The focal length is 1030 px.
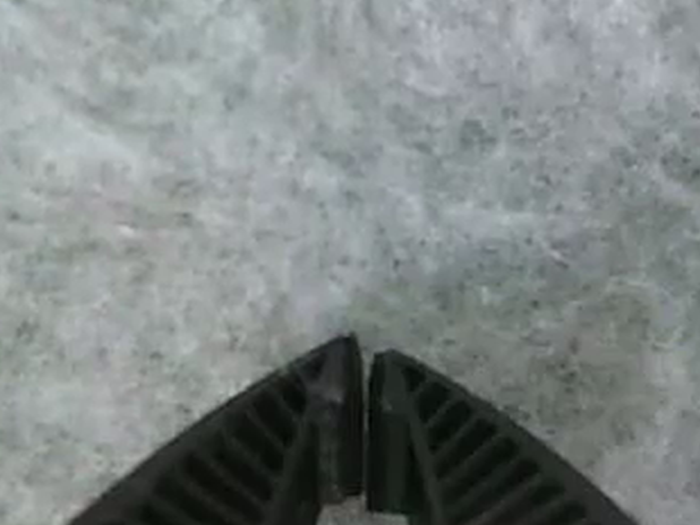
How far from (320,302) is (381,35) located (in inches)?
1.39

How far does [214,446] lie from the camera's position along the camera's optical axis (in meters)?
0.107

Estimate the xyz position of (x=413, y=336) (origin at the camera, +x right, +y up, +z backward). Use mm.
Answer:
(8, -10, -135)

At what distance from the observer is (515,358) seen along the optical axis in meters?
0.136

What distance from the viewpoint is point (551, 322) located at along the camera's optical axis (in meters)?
0.135

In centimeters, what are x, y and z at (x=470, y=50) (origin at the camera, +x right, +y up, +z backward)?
(1.5, 2.7, -13.0)

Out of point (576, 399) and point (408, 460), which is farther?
point (576, 399)

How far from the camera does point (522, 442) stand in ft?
0.353

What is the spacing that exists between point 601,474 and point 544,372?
1.6 cm

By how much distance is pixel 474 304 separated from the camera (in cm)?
13.5

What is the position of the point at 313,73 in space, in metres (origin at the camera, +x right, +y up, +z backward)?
(-0.005, 0.024, -0.130)

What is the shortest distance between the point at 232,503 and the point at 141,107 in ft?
0.171

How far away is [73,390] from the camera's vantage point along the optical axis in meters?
0.134

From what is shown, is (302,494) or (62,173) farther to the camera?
(62,173)

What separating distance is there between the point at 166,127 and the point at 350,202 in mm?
25

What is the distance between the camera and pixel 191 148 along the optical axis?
130 mm

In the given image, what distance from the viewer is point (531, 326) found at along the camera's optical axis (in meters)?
0.135

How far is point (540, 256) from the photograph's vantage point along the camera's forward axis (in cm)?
13.4

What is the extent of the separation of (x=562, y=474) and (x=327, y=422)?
0.085 feet

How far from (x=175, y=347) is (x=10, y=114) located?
3.5 cm
